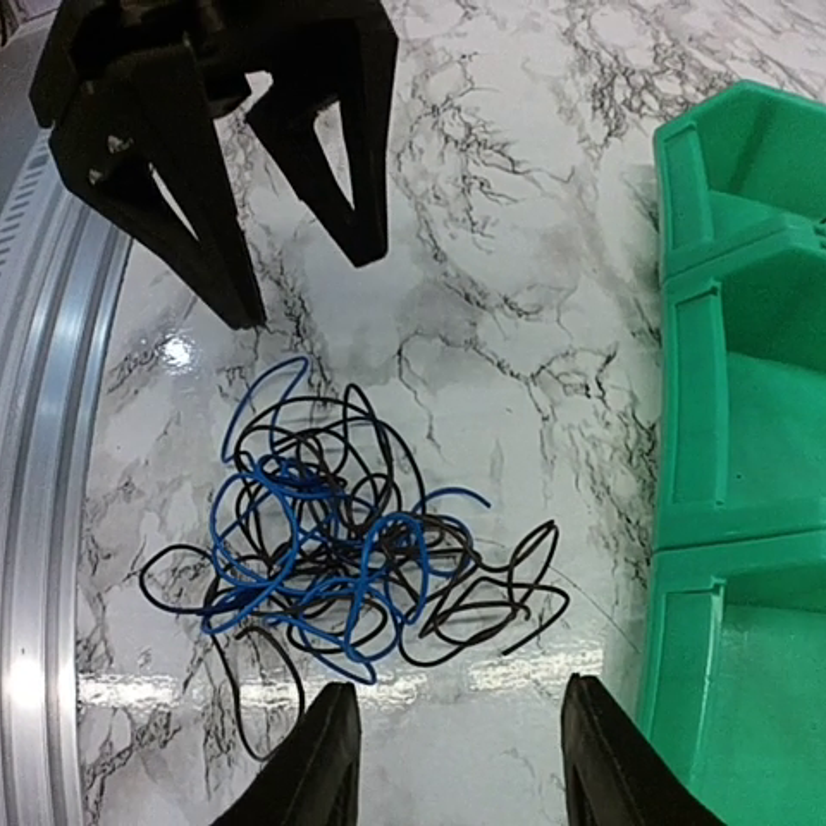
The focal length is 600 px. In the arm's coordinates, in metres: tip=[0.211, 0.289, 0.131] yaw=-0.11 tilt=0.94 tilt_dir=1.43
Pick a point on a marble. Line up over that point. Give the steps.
Marble: at (499, 336)
Spot straight below the gripper: (450, 703)
Offset right in the image ≈ 0.025 m
Offset up in the image ≈ 0.159 m
Image right, in the arm's axes = (cos(yaw), sin(yaw)) = (cos(-0.11), sin(-0.11)) = (0.994, -0.110)
Image up, in the arm's axes = (-sin(yaw), cos(yaw)) = (0.110, 0.994)
Move = offset right × image right + offset up × image up = 0.025 × (0.994, -0.110) + 0.159 × (0.110, 0.994) = (0.042, 0.155) m
Goal = tip + move = (0.211, 0.289) + (0.042, 0.155) = (0.253, 0.444) m
Length of the move = √(0.042² + 0.155²) = 0.161 m
Already lined up (within 0.02 m)? 0.161 ≥ 0.02, so no
